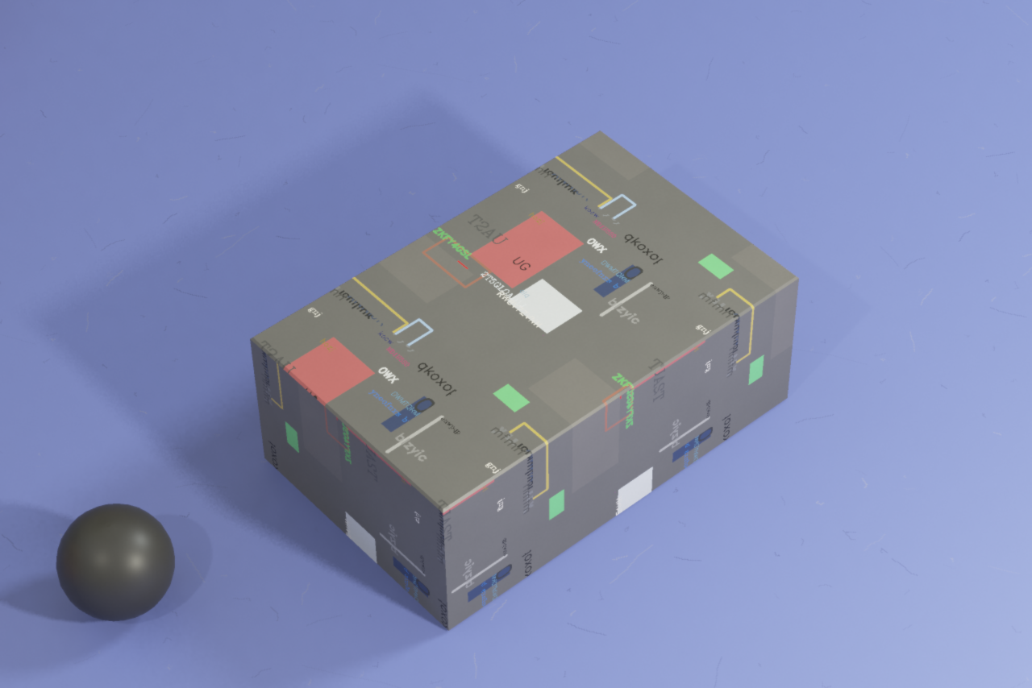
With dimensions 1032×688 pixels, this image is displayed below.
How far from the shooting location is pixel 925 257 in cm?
100.2

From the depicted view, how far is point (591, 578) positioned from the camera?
2.935 feet

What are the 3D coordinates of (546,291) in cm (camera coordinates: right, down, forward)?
(1.1, -1.8, 90.2)

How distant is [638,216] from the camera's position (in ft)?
3.042

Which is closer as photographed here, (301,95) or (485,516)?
(485,516)

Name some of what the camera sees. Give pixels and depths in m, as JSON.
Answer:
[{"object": "box", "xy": [524, 373], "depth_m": 0.875}]

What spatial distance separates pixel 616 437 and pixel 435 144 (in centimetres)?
21.3

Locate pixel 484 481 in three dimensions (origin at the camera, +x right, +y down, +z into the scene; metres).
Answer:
(-0.010, 0.045, 0.842)

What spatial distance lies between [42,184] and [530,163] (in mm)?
196

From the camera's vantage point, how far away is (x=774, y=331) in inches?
36.04

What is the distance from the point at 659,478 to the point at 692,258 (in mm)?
79

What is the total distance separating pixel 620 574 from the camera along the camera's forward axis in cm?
89.6

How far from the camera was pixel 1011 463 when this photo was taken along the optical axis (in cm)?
92.9

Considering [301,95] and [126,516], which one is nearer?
[126,516]

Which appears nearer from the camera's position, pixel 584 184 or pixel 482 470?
pixel 482 470

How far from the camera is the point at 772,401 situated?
945 millimetres

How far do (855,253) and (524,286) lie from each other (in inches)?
6.46

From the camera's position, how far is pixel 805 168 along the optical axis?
1038 mm
